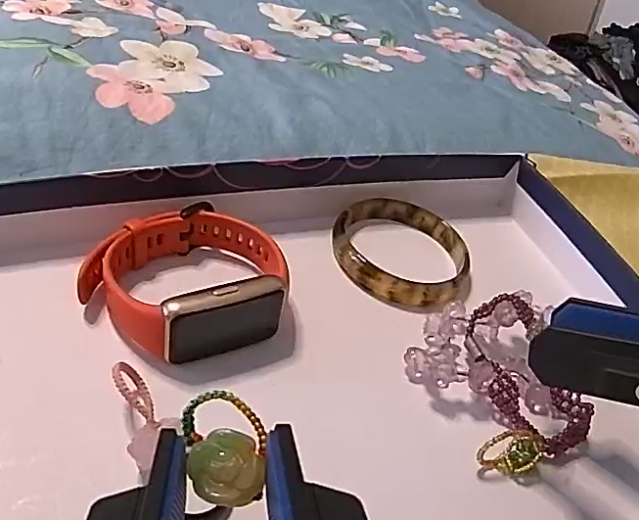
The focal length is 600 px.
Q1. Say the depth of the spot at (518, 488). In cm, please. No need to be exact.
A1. 19 cm

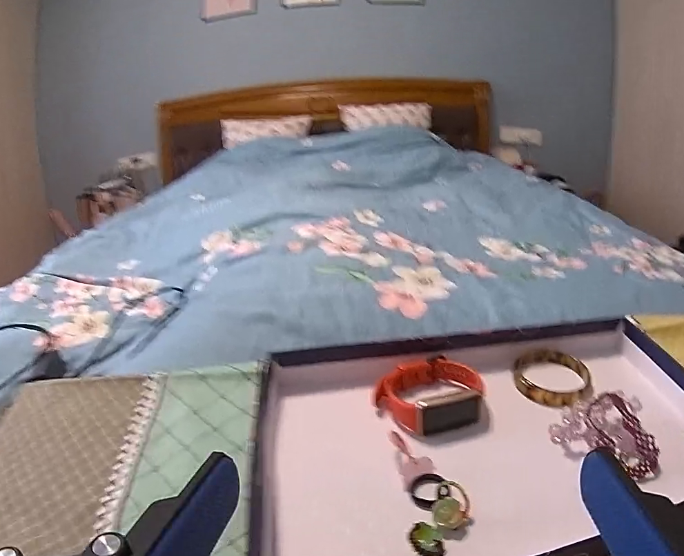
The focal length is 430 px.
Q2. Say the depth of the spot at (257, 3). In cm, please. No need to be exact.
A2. 195 cm

